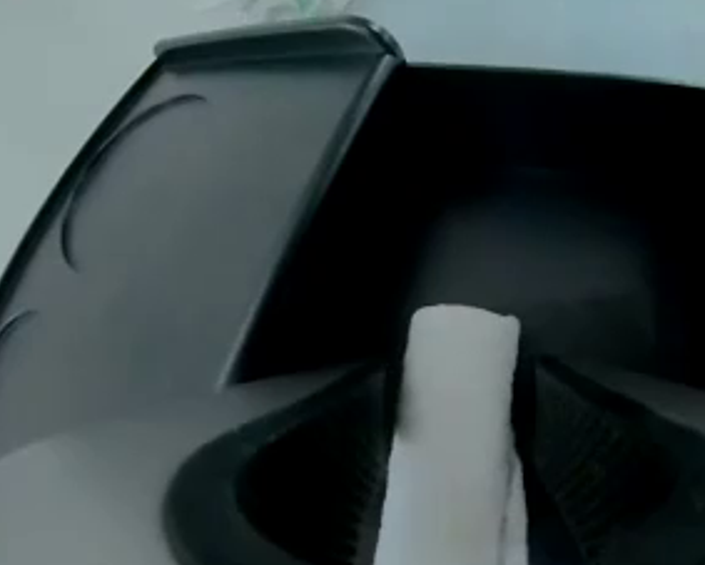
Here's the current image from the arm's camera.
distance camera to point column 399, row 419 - 10 cm
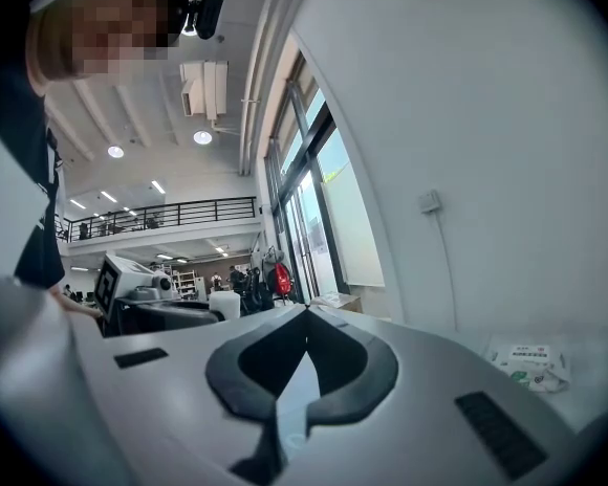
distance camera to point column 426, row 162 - 53 cm
